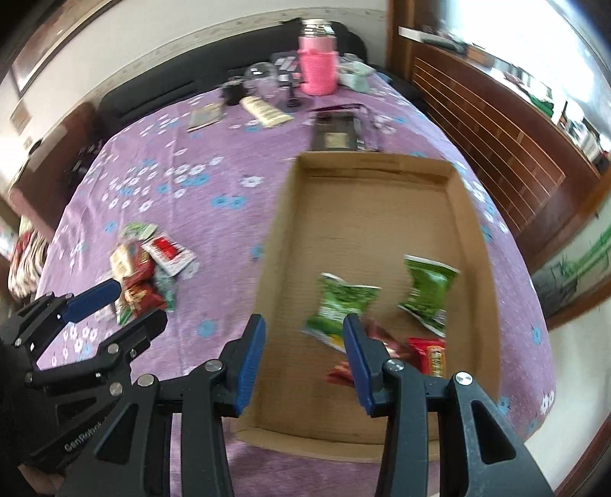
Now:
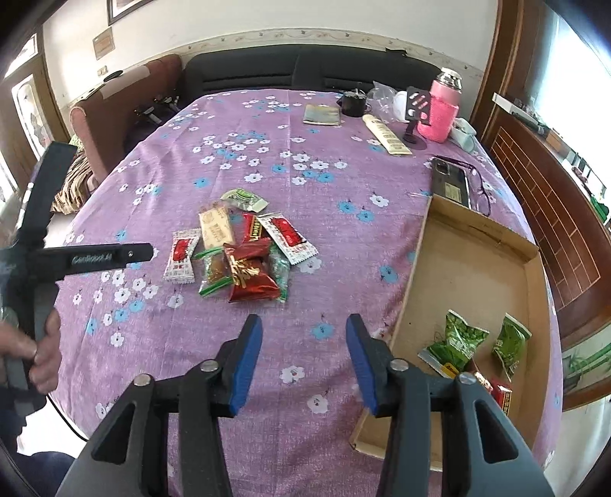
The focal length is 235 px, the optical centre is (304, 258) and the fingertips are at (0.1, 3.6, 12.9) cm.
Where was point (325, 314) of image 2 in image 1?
[207, 312]
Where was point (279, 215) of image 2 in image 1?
[161, 234]
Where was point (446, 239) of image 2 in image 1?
[326, 192]
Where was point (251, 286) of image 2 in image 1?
[145, 306]
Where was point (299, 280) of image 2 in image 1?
[183, 287]
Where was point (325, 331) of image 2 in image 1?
[208, 328]
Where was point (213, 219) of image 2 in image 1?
[118, 258]
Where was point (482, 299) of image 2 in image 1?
[384, 245]
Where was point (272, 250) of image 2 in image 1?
[156, 270]
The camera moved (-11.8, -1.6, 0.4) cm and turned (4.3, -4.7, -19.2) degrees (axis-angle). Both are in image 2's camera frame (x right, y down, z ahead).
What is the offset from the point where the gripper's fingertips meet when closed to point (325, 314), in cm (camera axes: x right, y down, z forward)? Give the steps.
In image 1: (207, 312)
Lens distortion: too large to triangulate
Depth ≈ 22.3 cm
Right of the camera ≈ 2.1 cm
Down from the camera ≈ 5.5 cm
From the fingertips = (right, down, depth) − fingertips = (2.1, 5.5, 22.3) − (0.1, 3.6, 12.9) = (2.0, 1.9, 9.4) cm
Would the fingertips close on that exact spot? no
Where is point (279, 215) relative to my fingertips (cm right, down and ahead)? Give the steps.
In image 1: (161, 234)
Lens distortion: too large to triangulate
Depth ≈ 28.2 cm
Right of the camera = (x − centre x) × depth / focal length = (279 − 304) × 28.2 / 235 = -3.0 cm
Down from the camera = (y − centre y) × depth / focal length = (215 − 258) × 28.2 / 235 = -5.2 cm
From the fingertips = (right, down, depth) − fingertips = (-3.0, -5.2, 28.2) − (0.1, 3.6, 12.9) = (-3.1, -8.8, 15.3) cm
Would the fingertips close on that exact spot? no
